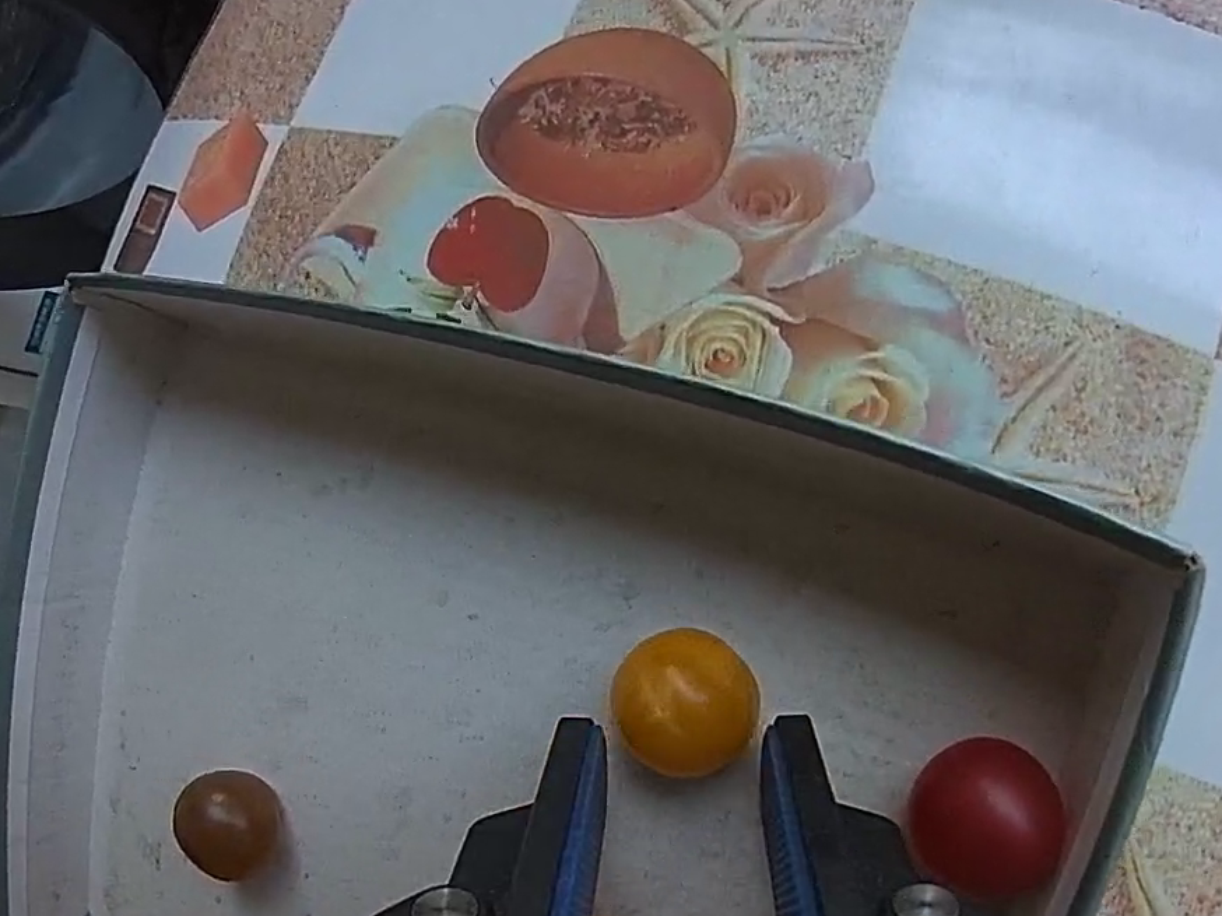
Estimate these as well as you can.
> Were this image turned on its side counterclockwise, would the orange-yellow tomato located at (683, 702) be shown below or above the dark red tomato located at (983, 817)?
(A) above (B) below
B
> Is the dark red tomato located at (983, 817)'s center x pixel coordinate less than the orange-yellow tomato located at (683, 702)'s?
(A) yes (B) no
B
